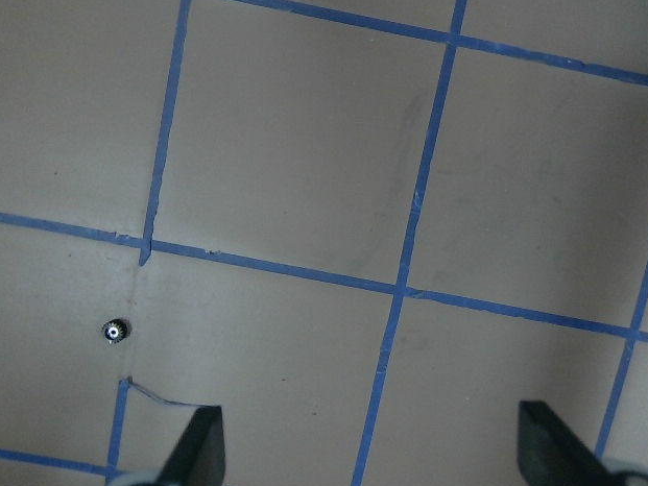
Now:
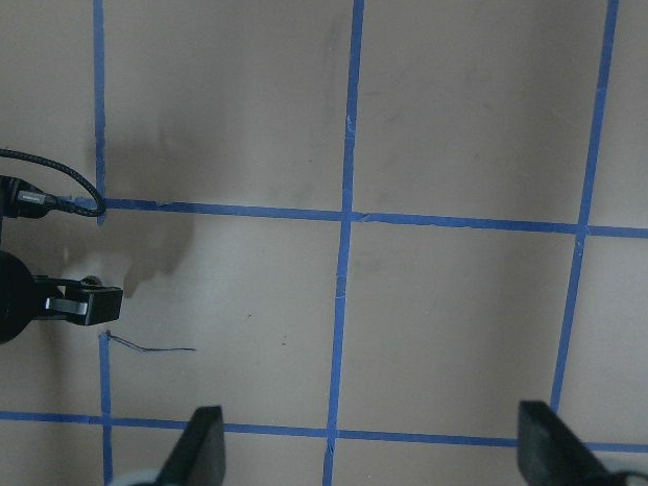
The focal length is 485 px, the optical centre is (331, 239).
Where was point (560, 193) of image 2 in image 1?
[616, 295]
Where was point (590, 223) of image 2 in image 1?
[641, 329]
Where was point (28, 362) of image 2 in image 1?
[37, 400]
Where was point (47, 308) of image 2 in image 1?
moved
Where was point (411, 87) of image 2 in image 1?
[484, 170]
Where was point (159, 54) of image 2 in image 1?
[233, 102]
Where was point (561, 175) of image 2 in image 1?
[619, 278]
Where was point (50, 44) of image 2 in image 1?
[121, 74]
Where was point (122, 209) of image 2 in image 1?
[168, 253]
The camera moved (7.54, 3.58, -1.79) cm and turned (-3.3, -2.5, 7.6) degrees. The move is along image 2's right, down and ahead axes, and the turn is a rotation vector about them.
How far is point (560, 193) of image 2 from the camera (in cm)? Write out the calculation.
In image 1: (616, 295)
Lens distortion: small
With the camera's turn undone = (616, 295) rotated by (3.3, 2.5, -7.6) degrees = (648, 228)
Parallax in x = 648 - 560 = 88 px
Pixels from centre = 648 - 331 = 317 px
Depth = (focal length × move right - pixels from centre × move ahead) / parallax = (485 × 7.54 - 317 × (-1.79)) / 88 = (3656.9 - (-567.43)) / 88 = 4224.33 / 88 = 48.0 cm
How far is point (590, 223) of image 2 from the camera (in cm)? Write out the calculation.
In image 1: (641, 329)
Lens distortion: small
With the camera's turn undone = (641, 329) rotated by (3.3, 2.5, -7.6) degrees = (677, 259)
Parallax in x = 677 - 590 = 87 px
Pixels from centre = 677 - 331 = 346 px
Depth = (focal length × move right - pixels from centre × move ahead) / parallax = (485 × 7.54 - 346 × (-1.79)) / 87 = (3656.9 - (-619.34)) / 87 = 4276.24 / 87 = 49.2 cm
